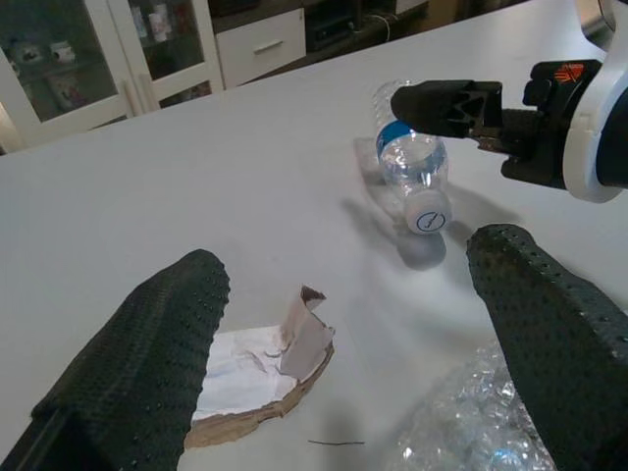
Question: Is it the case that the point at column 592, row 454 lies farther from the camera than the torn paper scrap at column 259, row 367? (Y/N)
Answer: N

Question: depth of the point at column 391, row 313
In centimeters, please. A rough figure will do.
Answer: approx. 24 centimeters

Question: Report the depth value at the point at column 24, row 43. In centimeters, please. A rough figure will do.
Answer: approx. 89 centimeters

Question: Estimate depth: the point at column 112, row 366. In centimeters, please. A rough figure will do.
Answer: approx. 6 centimeters

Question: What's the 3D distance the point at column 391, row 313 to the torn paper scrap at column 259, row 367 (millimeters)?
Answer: approx. 83 millimeters

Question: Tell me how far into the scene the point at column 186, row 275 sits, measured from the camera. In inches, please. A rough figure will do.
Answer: approx. 3 inches

